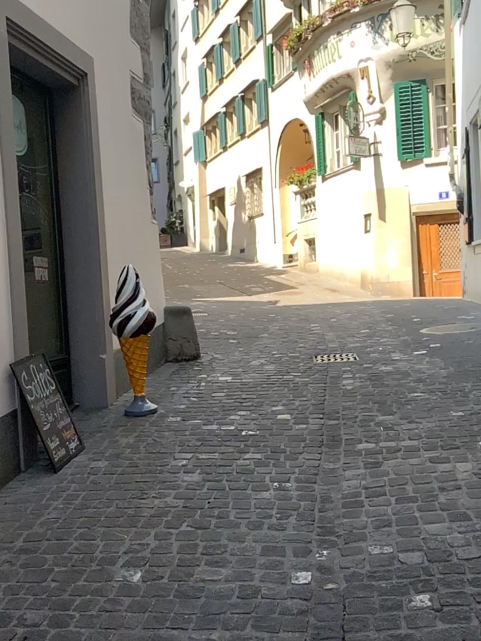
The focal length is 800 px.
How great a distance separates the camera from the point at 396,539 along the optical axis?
3011mm

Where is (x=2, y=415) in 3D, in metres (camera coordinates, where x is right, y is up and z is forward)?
(-1.18, -0.47, 3.96)

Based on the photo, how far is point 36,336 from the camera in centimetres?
453

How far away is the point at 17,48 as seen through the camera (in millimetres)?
4514

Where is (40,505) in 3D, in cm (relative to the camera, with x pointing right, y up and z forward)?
(-90, -83, 359)

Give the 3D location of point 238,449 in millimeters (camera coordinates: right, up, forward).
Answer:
(-8, -680, 4235)

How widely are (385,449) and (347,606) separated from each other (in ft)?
5.12

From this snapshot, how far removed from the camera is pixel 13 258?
417 cm

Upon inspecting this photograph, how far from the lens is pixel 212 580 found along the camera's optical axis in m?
2.78

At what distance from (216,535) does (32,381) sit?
1546mm

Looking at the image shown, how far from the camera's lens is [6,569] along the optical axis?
298 cm

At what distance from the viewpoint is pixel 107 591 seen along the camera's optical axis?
2748mm

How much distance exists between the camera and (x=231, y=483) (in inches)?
147

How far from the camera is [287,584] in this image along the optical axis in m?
2.73
